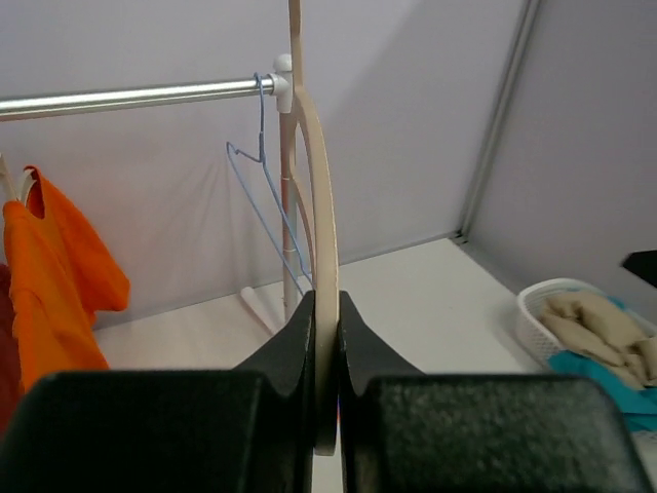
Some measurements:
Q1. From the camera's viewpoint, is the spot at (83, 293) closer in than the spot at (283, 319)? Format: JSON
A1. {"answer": true}

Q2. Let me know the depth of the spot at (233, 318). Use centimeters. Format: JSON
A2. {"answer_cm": 84.1}

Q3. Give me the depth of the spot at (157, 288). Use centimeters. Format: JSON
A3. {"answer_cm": 81.5}

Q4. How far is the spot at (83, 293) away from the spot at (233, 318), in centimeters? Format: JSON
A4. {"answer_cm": 28.8}

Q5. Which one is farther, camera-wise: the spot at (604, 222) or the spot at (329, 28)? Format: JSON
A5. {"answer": "spot at (604, 222)"}

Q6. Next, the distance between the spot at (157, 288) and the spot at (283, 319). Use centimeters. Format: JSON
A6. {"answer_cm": 26.5}

